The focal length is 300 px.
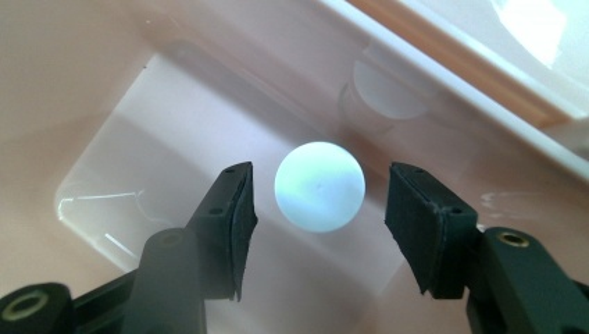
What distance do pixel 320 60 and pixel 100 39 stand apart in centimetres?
12.0

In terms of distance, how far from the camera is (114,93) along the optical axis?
0.18 m

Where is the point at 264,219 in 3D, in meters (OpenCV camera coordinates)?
(-0.018, 0.033, 0.188)

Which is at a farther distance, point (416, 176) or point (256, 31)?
point (256, 31)

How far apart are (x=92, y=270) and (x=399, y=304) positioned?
0.634 ft

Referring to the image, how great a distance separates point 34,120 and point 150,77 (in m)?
0.07

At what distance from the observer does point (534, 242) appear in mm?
65

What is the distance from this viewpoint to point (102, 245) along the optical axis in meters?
0.19

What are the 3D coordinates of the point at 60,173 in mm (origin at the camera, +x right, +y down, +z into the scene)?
(-145, 4, 186)

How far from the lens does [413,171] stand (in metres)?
0.09

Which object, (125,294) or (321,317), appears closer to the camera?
(125,294)

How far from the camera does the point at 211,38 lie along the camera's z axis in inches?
7.43

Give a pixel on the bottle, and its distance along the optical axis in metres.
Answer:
(320, 185), 0.132 metres

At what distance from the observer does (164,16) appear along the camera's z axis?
6.99 inches

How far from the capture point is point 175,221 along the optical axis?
189 mm

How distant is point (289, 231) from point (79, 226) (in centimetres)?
13.3

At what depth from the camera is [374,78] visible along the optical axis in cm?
18.2
